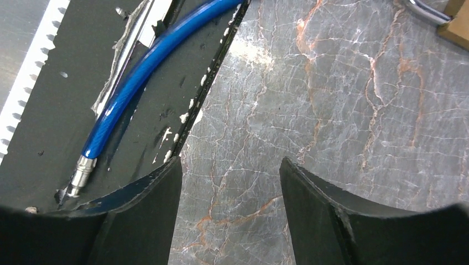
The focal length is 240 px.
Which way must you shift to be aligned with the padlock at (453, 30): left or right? right
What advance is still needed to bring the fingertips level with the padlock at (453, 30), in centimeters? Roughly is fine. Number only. 9
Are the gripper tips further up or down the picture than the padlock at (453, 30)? down
